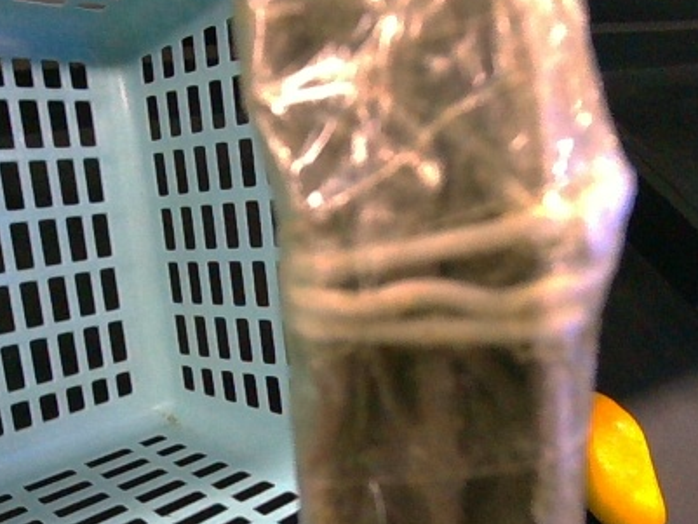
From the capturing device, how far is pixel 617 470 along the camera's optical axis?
0.54 meters

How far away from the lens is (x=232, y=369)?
32.3cm

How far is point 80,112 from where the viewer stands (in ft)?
1.06

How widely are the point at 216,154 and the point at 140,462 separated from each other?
0.14 meters

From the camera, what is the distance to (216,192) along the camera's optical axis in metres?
0.31

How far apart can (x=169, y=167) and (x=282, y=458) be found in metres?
0.14

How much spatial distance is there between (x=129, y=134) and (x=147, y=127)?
0.036 feet

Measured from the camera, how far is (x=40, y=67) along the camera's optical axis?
306 millimetres

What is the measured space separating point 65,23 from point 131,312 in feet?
0.44

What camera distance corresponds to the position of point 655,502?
0.54 metres

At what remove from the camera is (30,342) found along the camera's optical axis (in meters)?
0.31

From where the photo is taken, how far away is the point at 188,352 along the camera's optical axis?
0.34 meters

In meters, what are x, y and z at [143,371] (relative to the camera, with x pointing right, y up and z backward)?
(-0.105, -0.056, -0.348)

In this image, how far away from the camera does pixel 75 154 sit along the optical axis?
0.32m

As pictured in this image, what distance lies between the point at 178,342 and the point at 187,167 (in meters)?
0.09

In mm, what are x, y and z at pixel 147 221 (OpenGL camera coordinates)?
(-99, 19, -340)

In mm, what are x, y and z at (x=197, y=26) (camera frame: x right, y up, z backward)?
(-62, 96, -290)

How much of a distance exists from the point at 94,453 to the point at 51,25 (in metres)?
0.19
